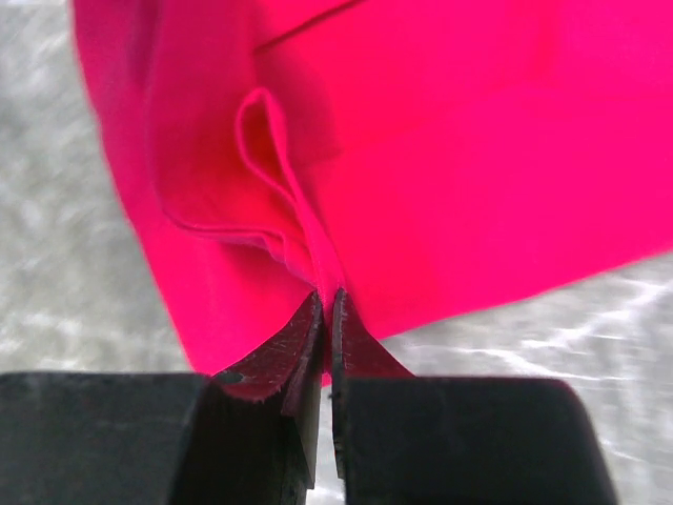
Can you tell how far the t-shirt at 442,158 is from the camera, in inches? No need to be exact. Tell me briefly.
Seen from the camera, the t-shirt at 442,158 lies at a depth of 9 inches.

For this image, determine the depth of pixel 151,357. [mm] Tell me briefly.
From the viewpoint of this photo, pixel 151,357 is 260 millimeters away.

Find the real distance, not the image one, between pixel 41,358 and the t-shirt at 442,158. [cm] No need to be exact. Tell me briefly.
A straight line from pixel 41,358 to the t-shirt at 442,158 would be 28 centimeters long.

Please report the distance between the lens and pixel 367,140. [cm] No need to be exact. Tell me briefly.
Pixel 367,140 lies at roughly 22 centimeters from the camera.

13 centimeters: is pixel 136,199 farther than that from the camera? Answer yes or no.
Yes.

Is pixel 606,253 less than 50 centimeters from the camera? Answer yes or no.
Yes.

